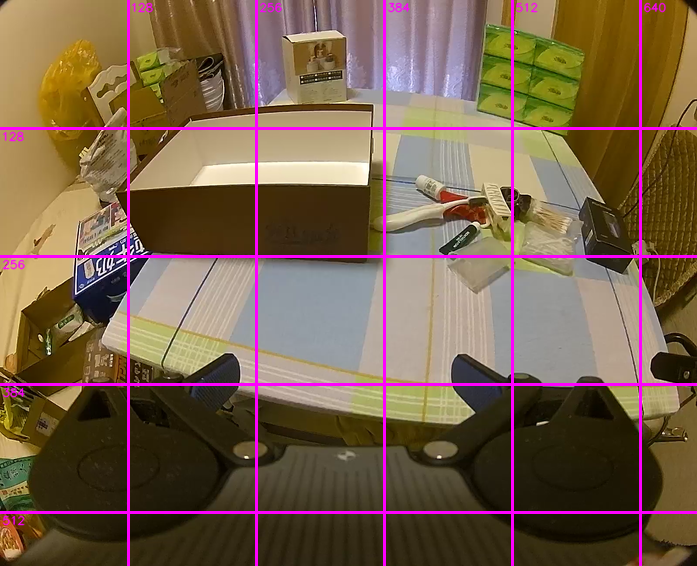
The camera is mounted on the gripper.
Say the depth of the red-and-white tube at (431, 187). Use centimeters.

49 cm

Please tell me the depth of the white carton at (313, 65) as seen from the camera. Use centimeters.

62 cm

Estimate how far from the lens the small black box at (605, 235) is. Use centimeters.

38 cm

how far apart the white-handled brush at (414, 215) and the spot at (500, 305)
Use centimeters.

17 cm

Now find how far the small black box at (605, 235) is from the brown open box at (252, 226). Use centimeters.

51 cm

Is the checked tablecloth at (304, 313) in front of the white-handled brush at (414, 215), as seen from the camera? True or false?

true

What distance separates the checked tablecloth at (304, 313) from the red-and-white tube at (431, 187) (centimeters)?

28 cm

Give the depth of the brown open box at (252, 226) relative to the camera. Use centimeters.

38 cm

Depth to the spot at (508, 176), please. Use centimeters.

54 cm

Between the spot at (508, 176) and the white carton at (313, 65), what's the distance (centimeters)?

49 cm

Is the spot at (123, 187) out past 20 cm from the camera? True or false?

true

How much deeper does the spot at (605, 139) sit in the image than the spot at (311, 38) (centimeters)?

14 cm

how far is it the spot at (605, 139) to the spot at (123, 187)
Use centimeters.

122 cm

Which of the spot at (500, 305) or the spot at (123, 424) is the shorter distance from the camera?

the spot at (123, 424)

